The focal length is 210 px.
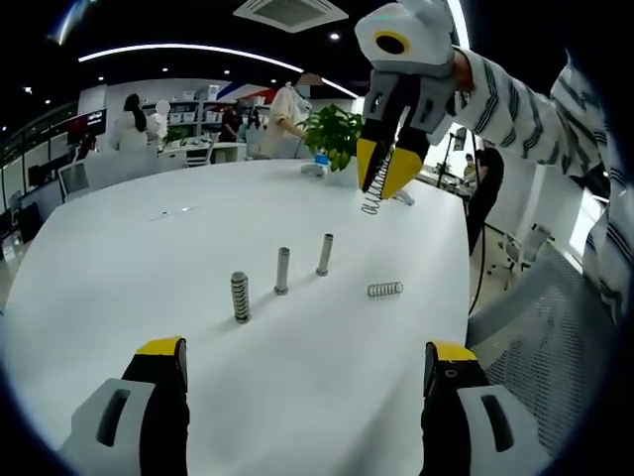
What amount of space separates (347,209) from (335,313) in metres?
0.383

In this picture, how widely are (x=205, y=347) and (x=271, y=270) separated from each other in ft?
0.473

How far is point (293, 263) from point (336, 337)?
137 millimetres

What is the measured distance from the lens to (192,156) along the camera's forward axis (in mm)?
2564

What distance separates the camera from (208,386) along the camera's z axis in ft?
0.428

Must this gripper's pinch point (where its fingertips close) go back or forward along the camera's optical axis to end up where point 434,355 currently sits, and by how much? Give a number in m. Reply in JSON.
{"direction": "back", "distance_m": 0.032}

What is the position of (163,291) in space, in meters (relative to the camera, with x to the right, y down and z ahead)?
(-0.183, 0.054, 0.210)

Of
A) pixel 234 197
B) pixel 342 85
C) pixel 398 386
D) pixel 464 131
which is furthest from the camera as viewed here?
pixel 342 85

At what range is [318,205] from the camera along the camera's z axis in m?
0.554

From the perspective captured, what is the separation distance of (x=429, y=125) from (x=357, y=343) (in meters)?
0.213

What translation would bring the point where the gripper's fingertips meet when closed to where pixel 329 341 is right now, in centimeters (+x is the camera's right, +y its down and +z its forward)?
(1.4, 3.5, 7.9)

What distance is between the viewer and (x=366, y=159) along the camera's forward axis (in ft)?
0.556

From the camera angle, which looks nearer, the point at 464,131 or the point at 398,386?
the point at 398,386

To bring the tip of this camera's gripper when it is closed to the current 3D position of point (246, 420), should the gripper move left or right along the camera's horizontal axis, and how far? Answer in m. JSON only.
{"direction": "left", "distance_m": 0.053}

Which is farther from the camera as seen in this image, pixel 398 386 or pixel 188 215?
pixel 188 215

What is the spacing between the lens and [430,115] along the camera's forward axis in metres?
0.125

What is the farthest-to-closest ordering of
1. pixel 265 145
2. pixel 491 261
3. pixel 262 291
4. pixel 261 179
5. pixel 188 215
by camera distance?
pixel 491 261, pixel 265 145, pixel 261 179, pixel 188 215, pixel 262 291

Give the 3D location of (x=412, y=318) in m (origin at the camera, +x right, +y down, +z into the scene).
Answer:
(0.127, 0.090, 0.232)

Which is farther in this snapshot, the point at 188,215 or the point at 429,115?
the point at 188,215

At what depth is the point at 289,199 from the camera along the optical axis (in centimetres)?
56.8

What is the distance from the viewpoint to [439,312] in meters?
0.243

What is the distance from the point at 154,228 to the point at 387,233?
50.5 centimetres

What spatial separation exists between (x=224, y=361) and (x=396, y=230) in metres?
0.457

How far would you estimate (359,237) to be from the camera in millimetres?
415

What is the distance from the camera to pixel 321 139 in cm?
72.3

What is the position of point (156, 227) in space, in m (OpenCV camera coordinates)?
(-0.316, -0.041, 0.340)

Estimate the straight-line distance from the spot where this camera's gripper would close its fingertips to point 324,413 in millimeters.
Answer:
74
